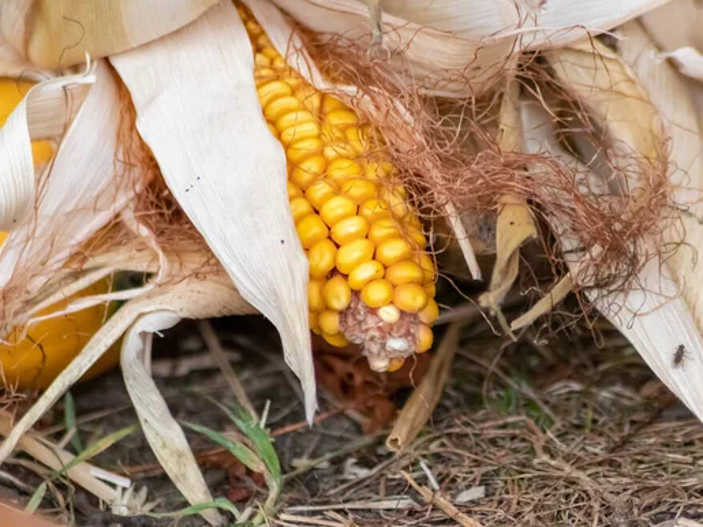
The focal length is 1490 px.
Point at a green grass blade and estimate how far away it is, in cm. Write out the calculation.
Location: (201, 508)
Edges: (148, 515), (235, 507)
Apparent size = sqrt((235 - 148)**2 + (515 - 507)**2) = 87 px
Actual size ~ 2.6 cm
Distance from the camera = focal length * actual size / apparent size = 1490 * 2.6 / 87 = 44.5 cm
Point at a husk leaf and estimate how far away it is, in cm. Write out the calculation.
Location: (509, 212)
Edges: (504, 321), (515, 83)
Apparent size = sqrt((515 - 504)**2 + (321 - 83)**2) = 238 px
Actual size ~ 7.0 cm
Distance from the camera = focal length * actual size / apparent size = 1490 * 7.0 / 238 = 43.8 cm
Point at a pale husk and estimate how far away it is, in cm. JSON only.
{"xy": [681, 178], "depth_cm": 47.1}
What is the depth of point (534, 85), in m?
0.484
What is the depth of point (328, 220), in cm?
43.1
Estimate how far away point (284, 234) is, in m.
0.423
